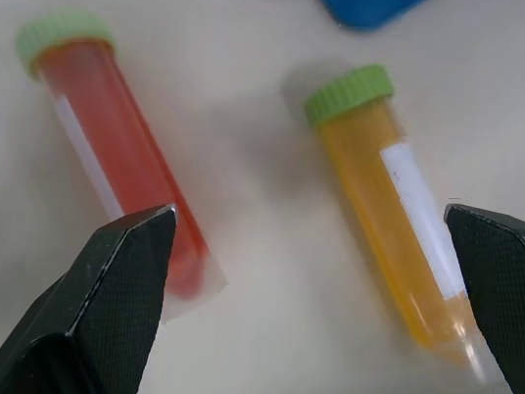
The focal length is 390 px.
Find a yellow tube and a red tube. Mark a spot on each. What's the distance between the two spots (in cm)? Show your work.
Yellow tube: at (395, 241), depth: about 14.3 cm
Red tube: at (119, 184), depth: about 14.2 cm
Offset in the image plane: about 10.4 cm
Depth offset = 14.3 - 14.2 = 0.1 cm
Total distance = sqrt(offset in the image plane^2 + depth offset^2) = sqrt(10.4^2 + 0.1^2) = 10.4 cm
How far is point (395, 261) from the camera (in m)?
0.144
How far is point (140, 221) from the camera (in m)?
0.079
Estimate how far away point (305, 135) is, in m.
0.165
